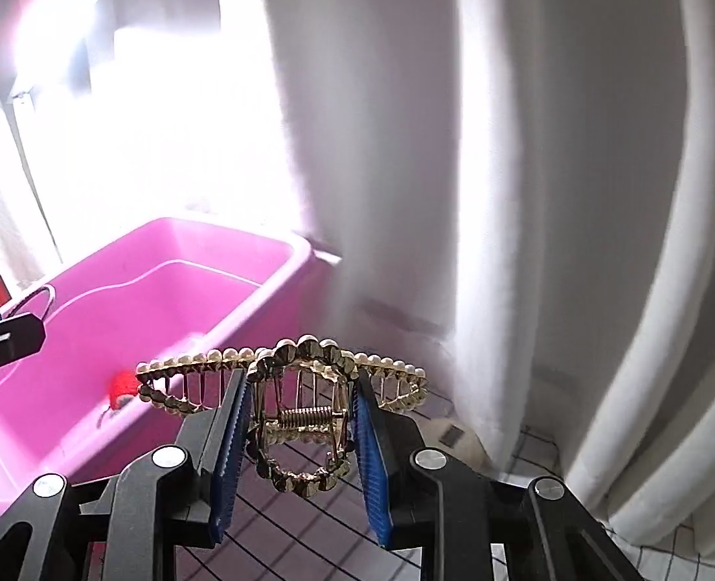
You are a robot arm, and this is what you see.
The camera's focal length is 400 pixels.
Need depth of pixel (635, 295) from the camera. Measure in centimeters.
approx. 23.8 cm
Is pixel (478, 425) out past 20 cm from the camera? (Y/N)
Y
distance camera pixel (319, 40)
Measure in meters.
approx. 0.280 m
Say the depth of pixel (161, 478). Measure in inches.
approx. 2.6 in
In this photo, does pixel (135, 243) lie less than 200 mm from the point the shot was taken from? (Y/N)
N
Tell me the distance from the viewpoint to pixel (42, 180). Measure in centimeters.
approx. 47.1 cm
